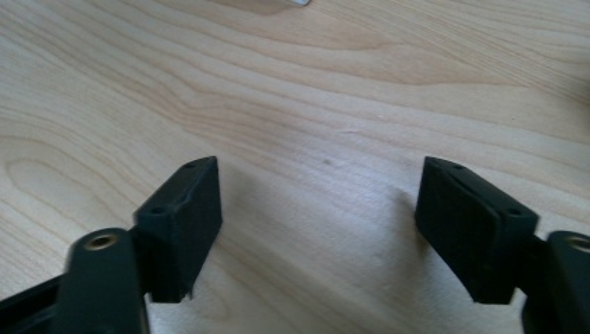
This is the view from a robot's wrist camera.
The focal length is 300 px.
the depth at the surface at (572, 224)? 106 millimeters.
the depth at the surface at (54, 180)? 116 millimeters.
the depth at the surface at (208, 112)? 127 millimeters.
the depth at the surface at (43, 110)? 129 millimeters.
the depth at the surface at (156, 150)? 120 millimeters.
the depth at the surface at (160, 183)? 115 millimeters.
